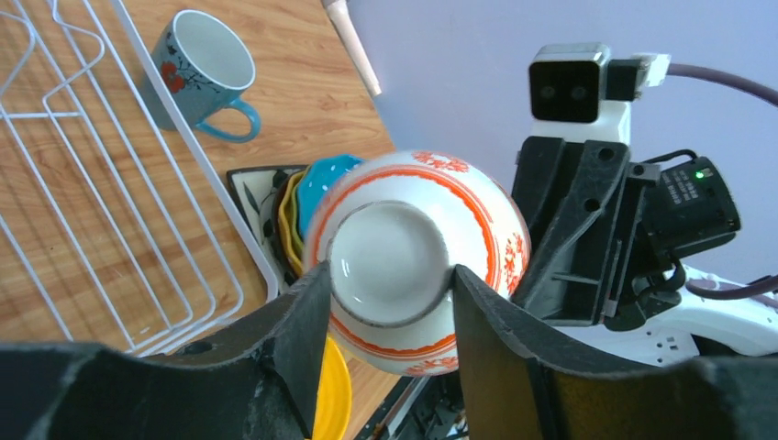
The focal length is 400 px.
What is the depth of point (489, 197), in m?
0.166
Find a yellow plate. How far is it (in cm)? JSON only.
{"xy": [333, 403], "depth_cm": 38.8}
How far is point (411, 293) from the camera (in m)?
0.148
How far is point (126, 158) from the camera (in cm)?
36.5
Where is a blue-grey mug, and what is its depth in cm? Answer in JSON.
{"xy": [187, 66], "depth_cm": 33.6}
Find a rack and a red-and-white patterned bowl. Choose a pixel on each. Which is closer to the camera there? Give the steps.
Rack: pixel (127, 247), depth ≈ 33.4 cm
Red-and-white patterned bowl: pixel (416, 215), depth ≈ 14.5 cm
Compare the depths: 14.5 < 33.4
Closer: red-and-white patterned bowl
